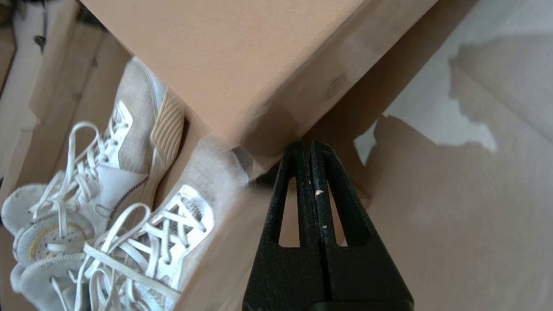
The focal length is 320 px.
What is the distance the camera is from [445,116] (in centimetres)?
18.5

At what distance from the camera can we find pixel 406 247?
19.1cm

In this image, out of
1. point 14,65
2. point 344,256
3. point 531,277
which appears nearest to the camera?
point 344,256

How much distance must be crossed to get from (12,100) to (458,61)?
1.11 m

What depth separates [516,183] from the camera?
0.526 feet

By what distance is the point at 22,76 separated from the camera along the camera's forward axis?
83.3 cm

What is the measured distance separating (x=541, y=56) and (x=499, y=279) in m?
0.12

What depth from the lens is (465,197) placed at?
174 millimetres

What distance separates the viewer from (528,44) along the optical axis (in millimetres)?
162

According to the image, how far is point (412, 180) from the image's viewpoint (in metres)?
0.19

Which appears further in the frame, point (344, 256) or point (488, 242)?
point (488, 242)

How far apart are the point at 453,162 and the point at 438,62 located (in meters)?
0.06

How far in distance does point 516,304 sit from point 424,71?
0.14m

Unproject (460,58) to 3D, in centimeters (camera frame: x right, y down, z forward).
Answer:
(10.8, -5.7, 18.3)

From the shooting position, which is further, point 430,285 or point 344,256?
point 430,285

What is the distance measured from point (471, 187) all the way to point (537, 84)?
0.06m

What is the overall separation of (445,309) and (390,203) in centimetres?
6.6

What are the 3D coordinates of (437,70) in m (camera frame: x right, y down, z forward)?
(0.098, -0.052, 0.191)

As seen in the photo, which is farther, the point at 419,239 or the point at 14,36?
the point at 14,36

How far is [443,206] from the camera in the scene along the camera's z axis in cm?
18.1

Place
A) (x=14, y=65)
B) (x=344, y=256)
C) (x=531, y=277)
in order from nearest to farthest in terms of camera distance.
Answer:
1. (x=344, y=256)
2. (x=531, y=277)
3. (x=14, y=65)

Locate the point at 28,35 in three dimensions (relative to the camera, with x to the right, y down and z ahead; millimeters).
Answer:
(-653, -317, 840)

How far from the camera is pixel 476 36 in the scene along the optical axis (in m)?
0.18
